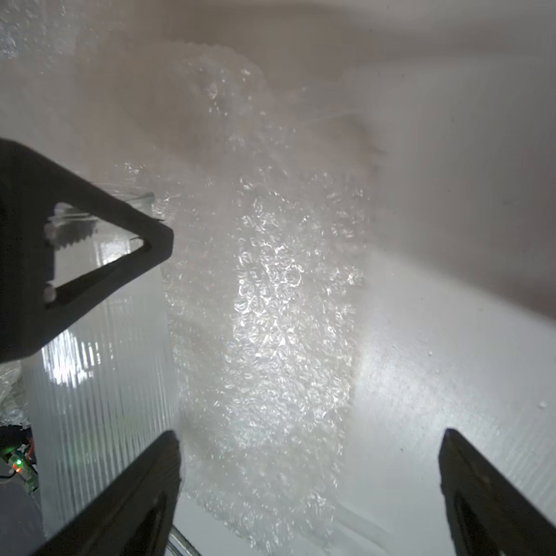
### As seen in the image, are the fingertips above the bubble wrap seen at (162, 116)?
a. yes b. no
b

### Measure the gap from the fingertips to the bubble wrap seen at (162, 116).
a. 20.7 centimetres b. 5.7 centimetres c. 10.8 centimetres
a

